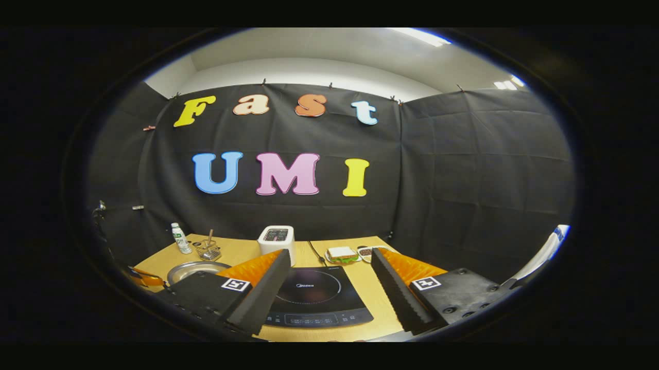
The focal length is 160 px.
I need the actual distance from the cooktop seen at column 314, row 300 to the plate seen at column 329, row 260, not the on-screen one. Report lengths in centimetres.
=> About 30.7 centimetres.
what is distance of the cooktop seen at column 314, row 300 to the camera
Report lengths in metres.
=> Maybe 0.310 metres.
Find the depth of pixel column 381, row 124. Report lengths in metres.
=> It's about 0.939 metres away.
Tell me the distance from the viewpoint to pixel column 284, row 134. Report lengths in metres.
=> The camera is 0.811 metres from pixel column 284, row 134.
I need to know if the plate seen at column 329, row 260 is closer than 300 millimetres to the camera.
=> No
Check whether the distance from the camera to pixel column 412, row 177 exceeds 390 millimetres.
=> Yes
